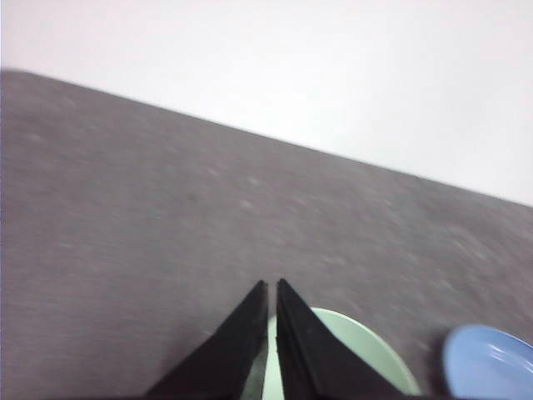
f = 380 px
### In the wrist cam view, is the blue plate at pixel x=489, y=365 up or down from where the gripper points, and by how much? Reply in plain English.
That's 0.249 metres down, gripper frame.

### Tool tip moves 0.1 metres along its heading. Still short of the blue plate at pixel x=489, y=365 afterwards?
yep

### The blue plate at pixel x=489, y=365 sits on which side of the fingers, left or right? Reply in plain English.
From what I can see, right.

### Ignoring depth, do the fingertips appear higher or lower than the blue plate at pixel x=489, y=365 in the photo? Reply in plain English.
The fingertips are higher in the photo.

